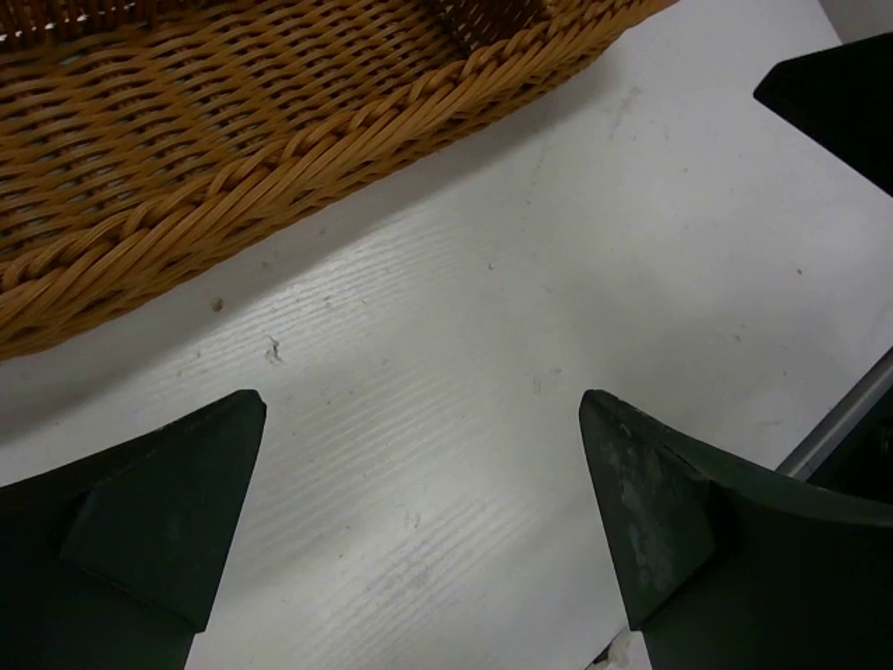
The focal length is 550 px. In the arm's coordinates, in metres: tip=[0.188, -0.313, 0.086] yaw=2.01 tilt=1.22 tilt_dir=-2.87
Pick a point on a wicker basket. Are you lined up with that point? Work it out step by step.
Wicker basket: pixel (211, 210)
Where the gripper would land, going straight down: (345, 436)
Offset right in the picture: about -0.058 m
Offset up in the picture: about 0.053 m
Picture right, in the arm's axes = (cos(yaw), sin(yaw)) = (cos(2.01), sin(2.01)) = (-0.425, 0.905)
Picture up, in the arm's axes = (-sin(yaw), cos(yaw)) = (-0.905, -0.425)
Move = offset right * picture right + offset up * picture up = -0.058 * (-0.425, 0.905) + 0.053 * (-0.905, -0.425) = (-0.023, -0.075) m
Target = tip + move = (0.188, -0.313) + (-0.023, -0.075) = (0.165, -0.388) m
Length of the move = sqrt((-0.023)^2 + (-0.075)^2) = 0.078 m
Lined up (within 0.02 m)? 0.078 >= 0.02, so no
